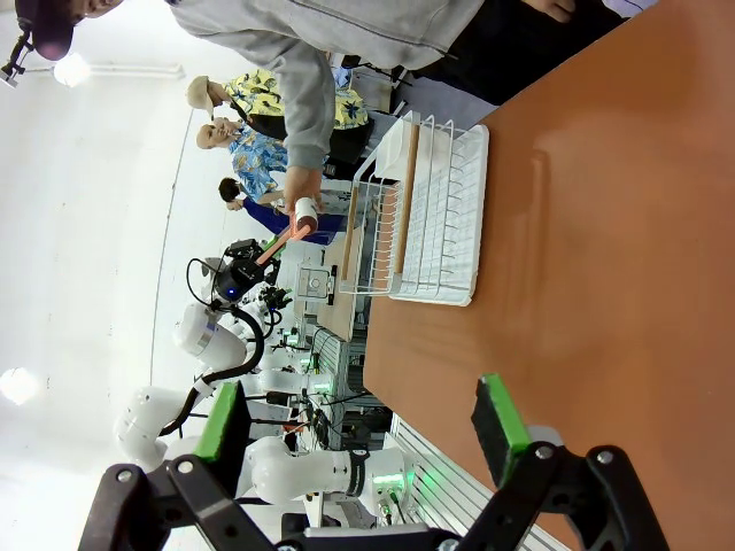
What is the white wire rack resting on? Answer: The orange-brown tabletop
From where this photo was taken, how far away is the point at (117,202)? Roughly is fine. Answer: 11ft
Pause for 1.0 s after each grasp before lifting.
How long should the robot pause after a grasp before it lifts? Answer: 1.0 s
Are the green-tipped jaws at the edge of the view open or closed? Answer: The gripper is open, with its jaws held well apart.
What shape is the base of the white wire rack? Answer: Rectangular
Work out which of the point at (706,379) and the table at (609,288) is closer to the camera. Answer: The point at (706,379)
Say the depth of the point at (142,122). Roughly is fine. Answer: 11ft
